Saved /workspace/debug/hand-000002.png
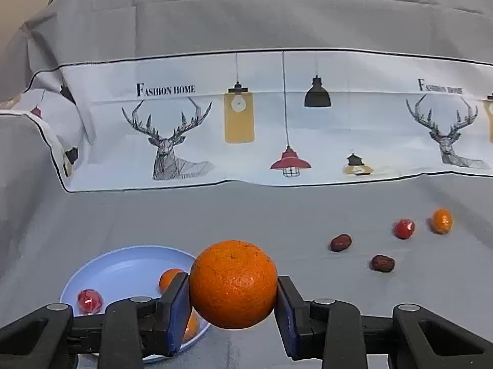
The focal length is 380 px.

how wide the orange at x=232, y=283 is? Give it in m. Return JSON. {"answer_m": 0.030}
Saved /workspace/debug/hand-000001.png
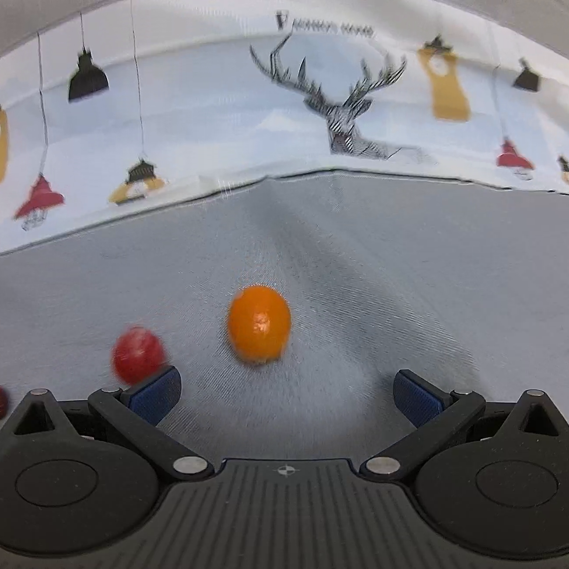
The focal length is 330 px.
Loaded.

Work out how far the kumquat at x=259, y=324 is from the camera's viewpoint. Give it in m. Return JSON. {"answer_m": 0.161}
